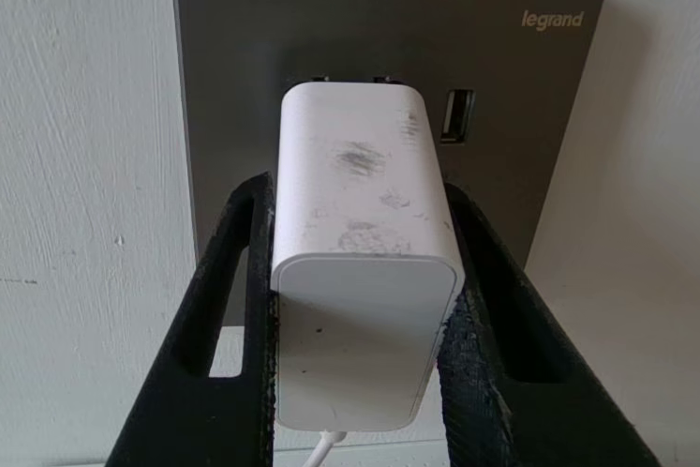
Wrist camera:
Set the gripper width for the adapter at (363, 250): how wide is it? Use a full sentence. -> Measured across, the adapter at (363, 250) comes to 3.0 cm.
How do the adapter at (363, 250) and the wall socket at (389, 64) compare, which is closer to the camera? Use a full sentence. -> For the adapter at (363, 250) versus the wall socket at (389, 64), closer to the camera is the adapter.
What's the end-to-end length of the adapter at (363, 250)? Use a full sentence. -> End to end, the adapter at (363, 250) spans about 7.1 cm.
